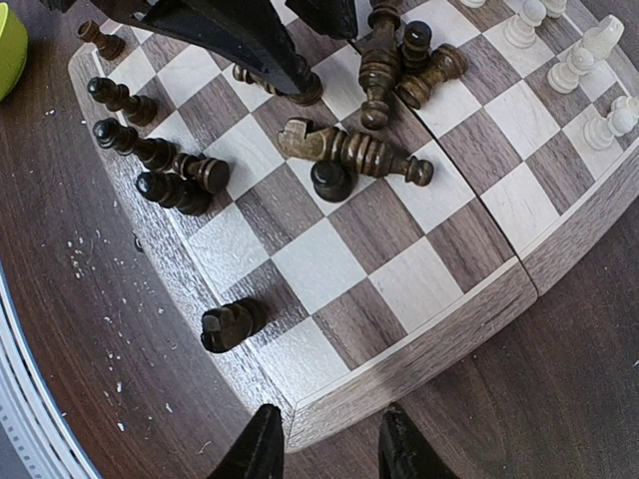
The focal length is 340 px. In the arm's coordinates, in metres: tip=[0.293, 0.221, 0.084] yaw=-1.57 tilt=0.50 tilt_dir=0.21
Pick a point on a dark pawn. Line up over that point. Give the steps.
Dark pawn: at (138, 107)
Where the gripper would land: (342, 370)
Gap right in the picture ≈ -0.099 m
Gap up in the picture ≈ 0.126 m
Picture right, in the arm's axes = (cos(yaw), sin(yaw)) = (cos(-1.57), sin(-1.57)) = (0.001, -1.000)
Picture up, in the arm's axes = (-sin(yaw), cos(yaw)) = (1.000, 0.001)
Move = gap right × picture right + gap up × picture up = -0.099 × (0.001, -1.000) + 0.126 × (1.000, 0.001) = (0.126, 0.099) m
Target = tip + move = (0.293, 0.221) + (0.126, 0.099) = (0.419, 0.320) m
Distance to move = √(0.126² + 0.099²) = 0.160 m
Lined up before the move (within 0.02 m)? 0.160 ≥ 0.02, so no
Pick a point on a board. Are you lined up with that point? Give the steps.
Board: at (382, 284)
Where the gripper would land: (342, 370)
Gap right in the picture ≈ 0.017 m
Gap up in the picture ≈ 0.037 m
Picture right, in the arm's axes = (cos(yaw), sin(yaw)) = (cos(-1.57), sin(-1.57)) = (0.001, -1.000)
Picture up, in the arm's axes = (-sin(yaw), cos(yaw)) = (1.000, 0.001)
Move = gap right × picture right + gap up × picture up = 0.017 × (0.001, -1.000) + 0.037 × (1.000, 0.001) = (0.037, -0.017) m
Target = tip + move = (0.293, 0.221) + (0.037, -0.017) = (0.330, 0.204) m
Distance to move = √(0.037² + (-0.017)²) = 0.041 m
Lined up (within 0.02 m)? 0.041 ≥ 0.02, so no
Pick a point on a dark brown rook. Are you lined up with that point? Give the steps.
Dark brown rook: at (449, 64)
Where the gripper would land: (342, 370)
Gap right in the picture ≈ 0.050 m
Gap up in the picture ≈ 0.128 m
Picture right, in the arm's axes = (cos(yaw), sin(yaw)) = (cos(-1.57), sin(-1.57)) = (0.001, -1.000)
Picture up, in the arm's axes = (-sin(yaw), cos(yaw)) = (1.000, 0.001)
Move = gap right × picture right + gap up × picture up = 0.050 × (0.001, -1.000) + 0.128 × (1.000, 0.001) = (0.128, -0.050) m
Target = tip + move = (0.293, 0.221) + (0.128, -0.050) = (0.421, 0.171) m
Distance to move = √(0.128² + (-0.050)²) = 0.137 m
Lined up (within 0.02 m)? 0.137 ≥ 0.02, so no
